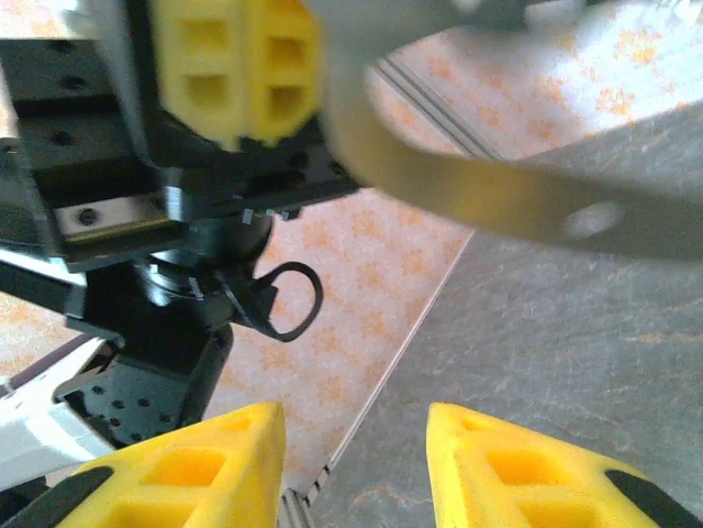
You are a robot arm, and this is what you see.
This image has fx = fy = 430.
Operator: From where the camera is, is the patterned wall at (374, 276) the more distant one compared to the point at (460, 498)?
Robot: yes
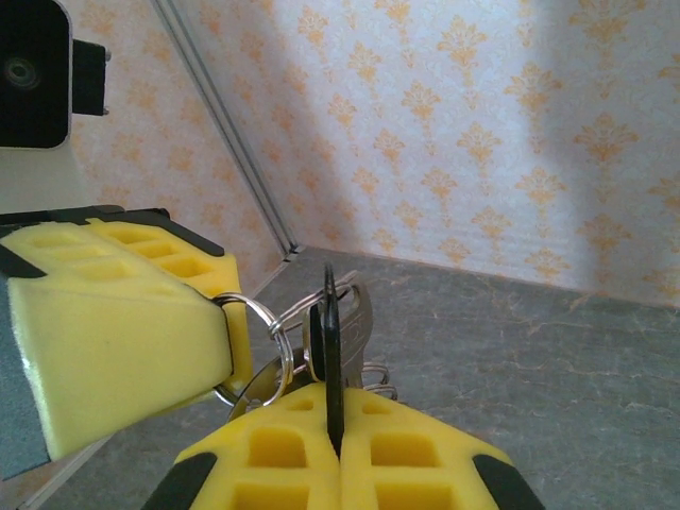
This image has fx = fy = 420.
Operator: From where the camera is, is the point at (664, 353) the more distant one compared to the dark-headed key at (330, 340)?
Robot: yes
